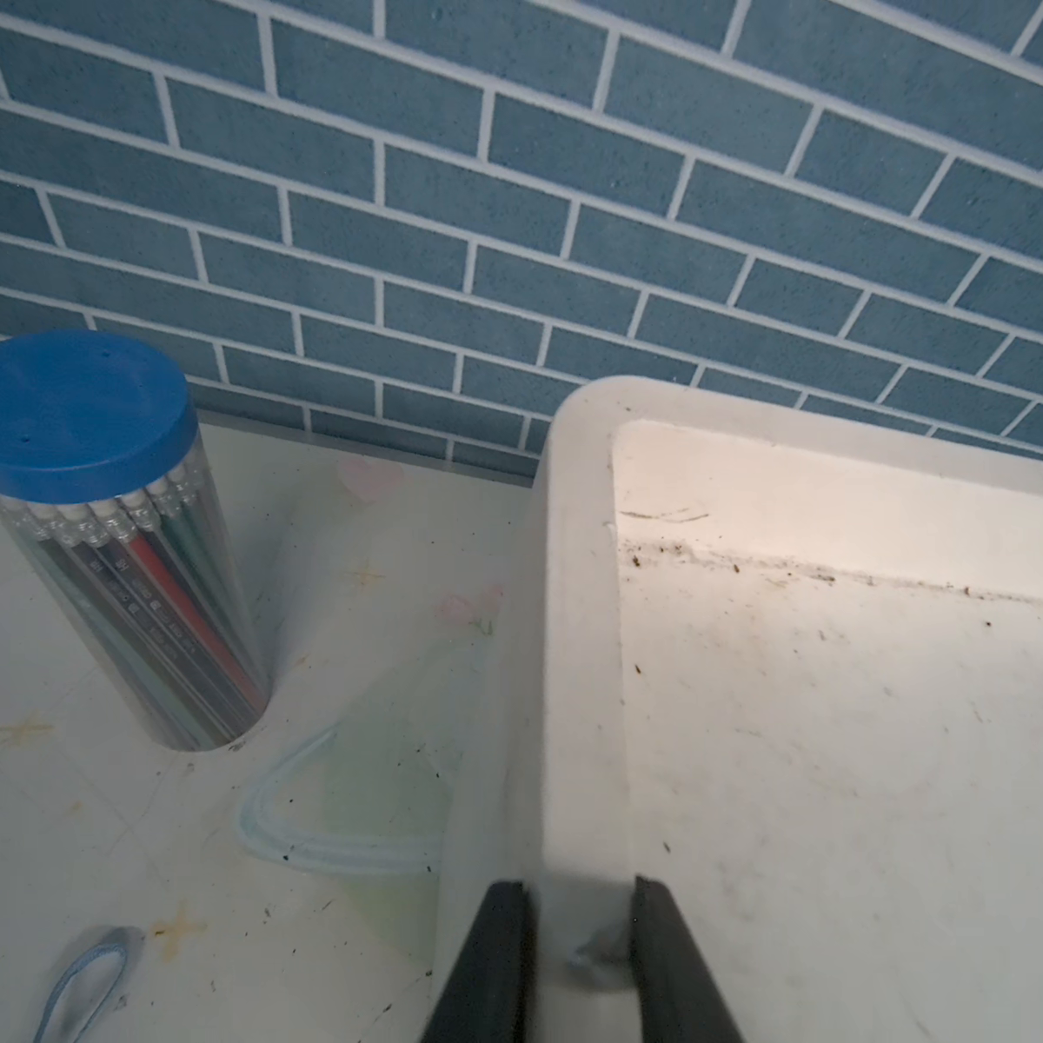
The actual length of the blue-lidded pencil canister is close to 0.20 metres.
